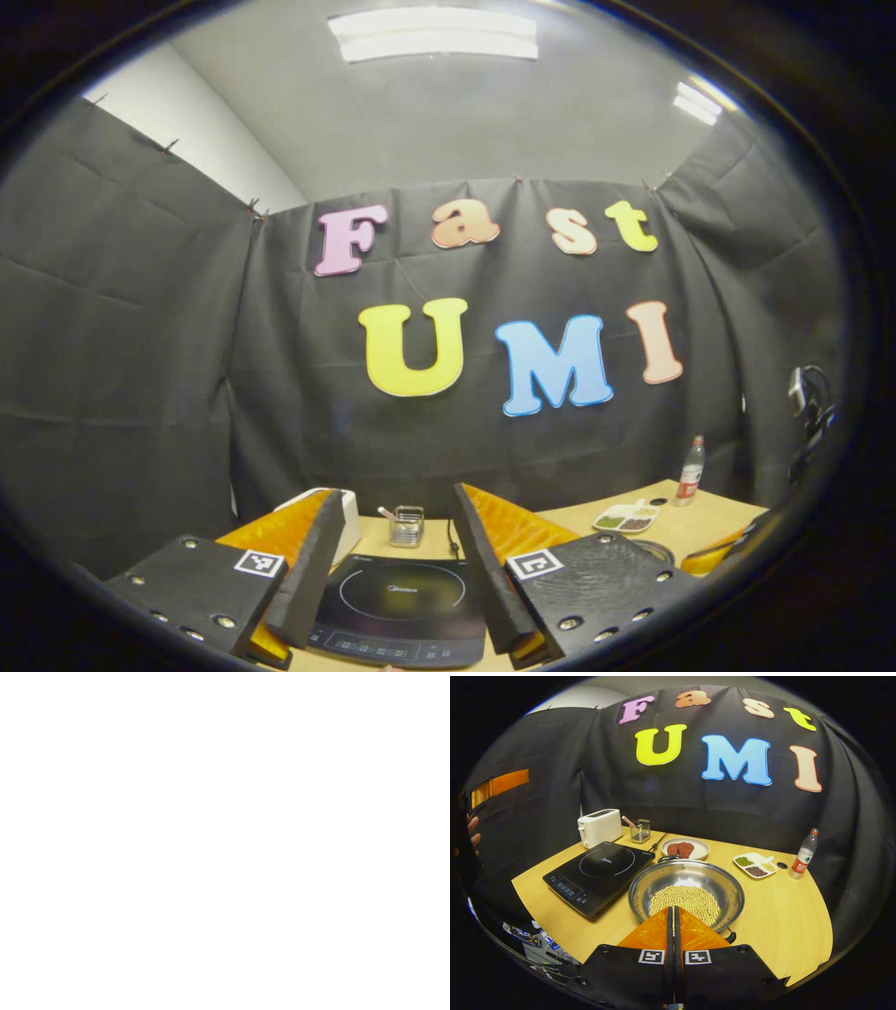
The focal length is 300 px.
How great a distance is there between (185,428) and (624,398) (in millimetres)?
1394

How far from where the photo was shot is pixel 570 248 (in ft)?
3.262

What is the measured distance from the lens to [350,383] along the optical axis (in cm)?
89.3

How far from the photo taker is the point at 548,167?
2010mm

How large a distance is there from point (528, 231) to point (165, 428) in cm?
142.4

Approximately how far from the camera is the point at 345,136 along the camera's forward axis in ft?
5.407

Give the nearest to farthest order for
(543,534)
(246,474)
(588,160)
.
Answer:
(543,534)
(246,474)
(588,160)

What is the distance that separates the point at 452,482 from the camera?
0.823 metres

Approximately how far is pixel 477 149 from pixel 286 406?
2.310 m

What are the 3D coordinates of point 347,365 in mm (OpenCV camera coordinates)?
(-321, 110, 906)

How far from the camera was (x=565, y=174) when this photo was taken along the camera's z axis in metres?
2.061

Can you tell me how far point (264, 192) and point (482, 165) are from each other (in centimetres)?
167.5

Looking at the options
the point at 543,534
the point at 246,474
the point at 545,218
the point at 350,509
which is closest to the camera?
the point at 543,534

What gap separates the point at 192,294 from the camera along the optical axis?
0.737 m

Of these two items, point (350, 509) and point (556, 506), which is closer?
point (350, 509)

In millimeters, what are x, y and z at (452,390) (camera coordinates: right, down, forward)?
(18, 184, 893)

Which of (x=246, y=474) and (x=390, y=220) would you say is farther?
(x=390, y=220)

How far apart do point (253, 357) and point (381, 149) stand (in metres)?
1.971

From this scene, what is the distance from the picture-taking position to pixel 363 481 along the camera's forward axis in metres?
0.822

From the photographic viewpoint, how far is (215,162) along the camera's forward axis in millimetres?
1048

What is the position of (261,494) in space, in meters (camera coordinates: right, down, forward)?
(-0.629, 0.641, 0.754)

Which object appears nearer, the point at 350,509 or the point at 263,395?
the point at 350,509

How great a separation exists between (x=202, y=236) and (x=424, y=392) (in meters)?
1.072
